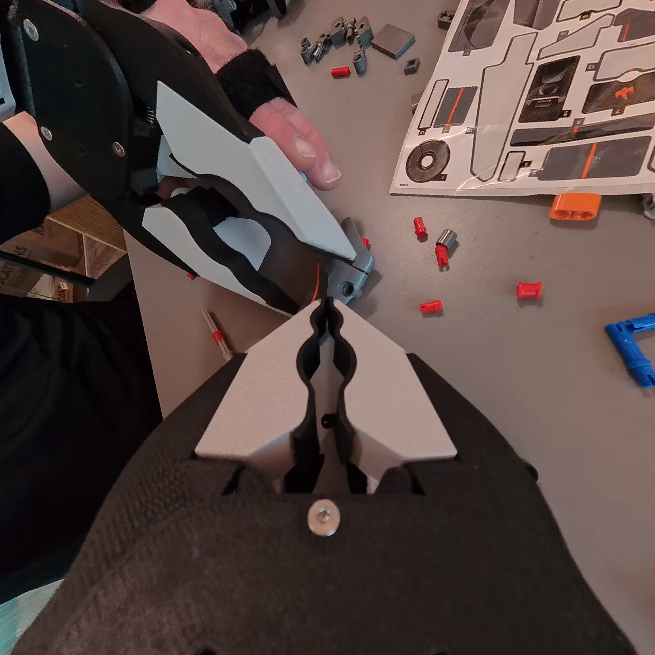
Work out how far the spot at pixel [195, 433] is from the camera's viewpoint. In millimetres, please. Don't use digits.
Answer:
Sixty-eight millimetres.
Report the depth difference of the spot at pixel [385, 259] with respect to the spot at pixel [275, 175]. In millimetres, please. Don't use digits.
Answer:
Forty-two millimetres.
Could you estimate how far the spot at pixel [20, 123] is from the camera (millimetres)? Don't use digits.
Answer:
Two hundred eighty-six millimetres.
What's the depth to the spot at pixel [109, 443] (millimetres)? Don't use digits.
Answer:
Three hundred fifteen millimetres.
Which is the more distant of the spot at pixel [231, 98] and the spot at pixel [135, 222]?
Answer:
The spot at pixel [135, 222].
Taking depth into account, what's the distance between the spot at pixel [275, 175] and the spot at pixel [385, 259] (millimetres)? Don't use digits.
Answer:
Seventy-three millimetres.
